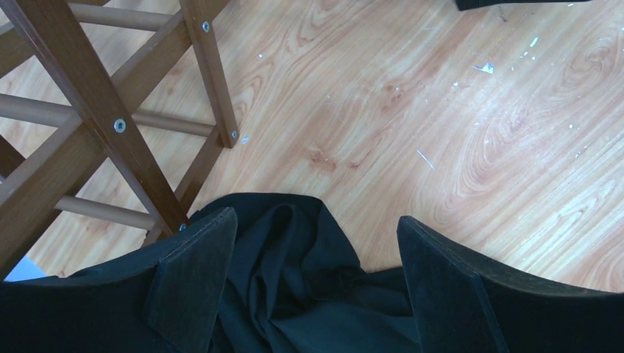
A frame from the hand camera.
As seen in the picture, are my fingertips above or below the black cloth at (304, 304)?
above

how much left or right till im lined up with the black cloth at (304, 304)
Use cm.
1.1 cm to the left

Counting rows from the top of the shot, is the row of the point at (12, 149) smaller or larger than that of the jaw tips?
smaller

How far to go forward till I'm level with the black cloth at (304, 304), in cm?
1.1 cm

